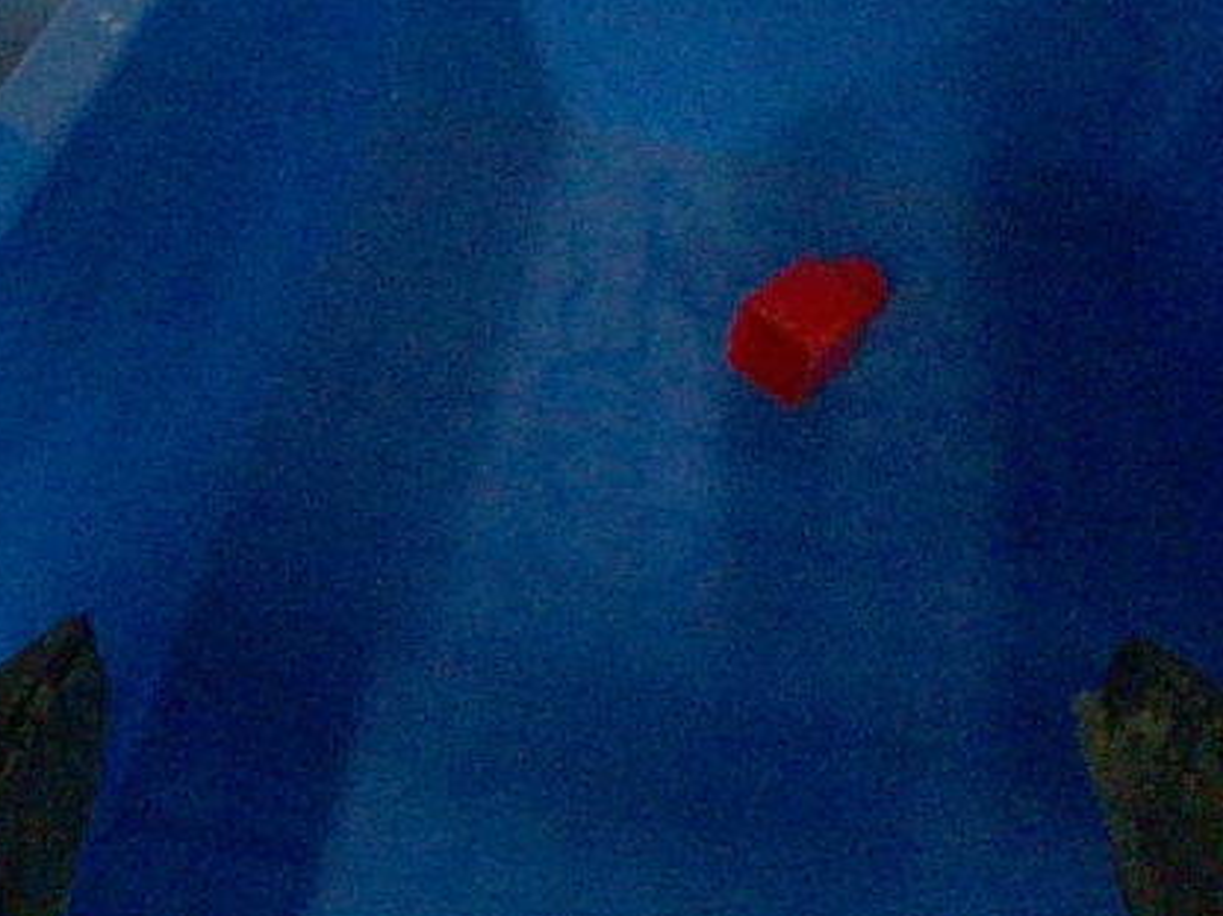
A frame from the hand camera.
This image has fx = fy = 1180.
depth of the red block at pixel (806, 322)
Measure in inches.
~15.8 inches
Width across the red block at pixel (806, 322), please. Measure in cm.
~6.0 centimetres
